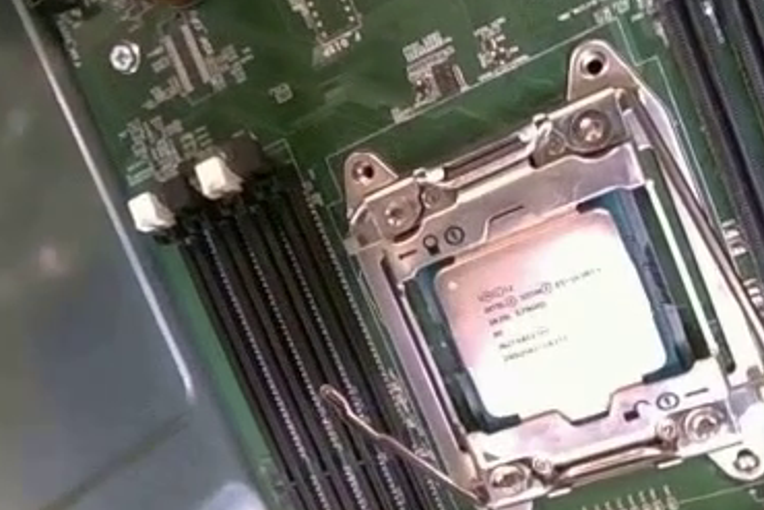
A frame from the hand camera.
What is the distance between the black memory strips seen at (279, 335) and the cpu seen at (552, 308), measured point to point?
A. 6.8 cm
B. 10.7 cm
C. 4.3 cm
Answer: A
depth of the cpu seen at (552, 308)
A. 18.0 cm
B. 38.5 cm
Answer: A
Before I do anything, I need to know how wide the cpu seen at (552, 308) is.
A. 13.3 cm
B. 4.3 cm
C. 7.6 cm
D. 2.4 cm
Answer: B
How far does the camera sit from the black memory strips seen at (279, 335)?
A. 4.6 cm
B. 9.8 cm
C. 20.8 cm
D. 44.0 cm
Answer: C
